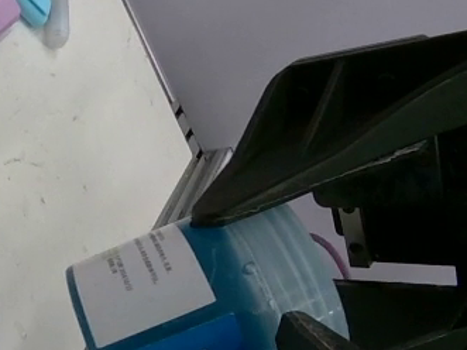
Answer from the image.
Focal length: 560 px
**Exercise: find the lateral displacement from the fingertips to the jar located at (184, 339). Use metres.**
0.014 m right

